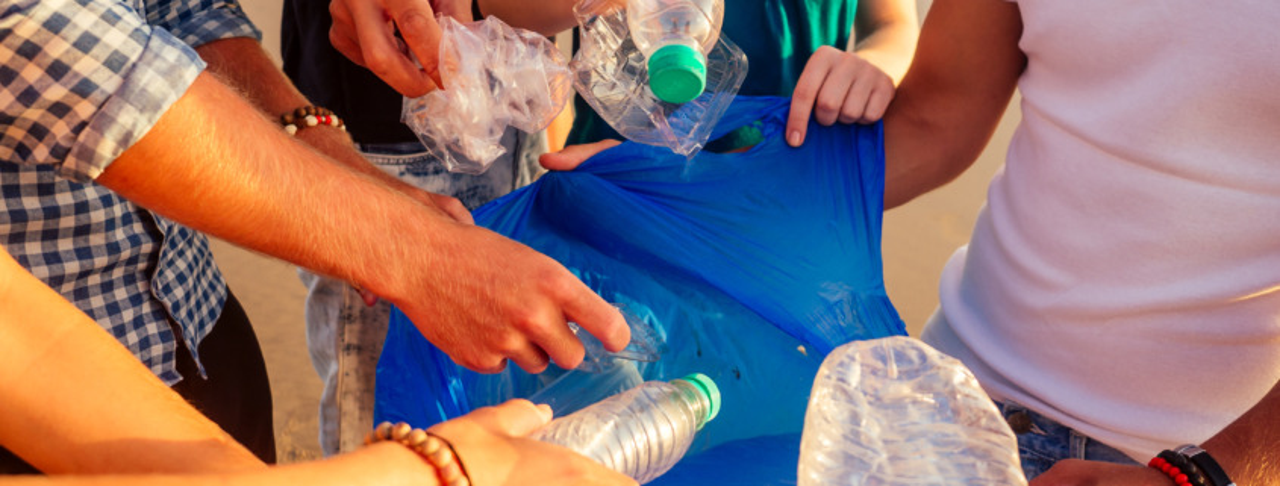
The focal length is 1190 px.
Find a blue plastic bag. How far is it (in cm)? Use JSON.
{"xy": [697, 270], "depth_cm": 82.9}
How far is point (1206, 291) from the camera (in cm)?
72.8
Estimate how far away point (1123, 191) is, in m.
0.751
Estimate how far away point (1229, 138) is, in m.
0.714
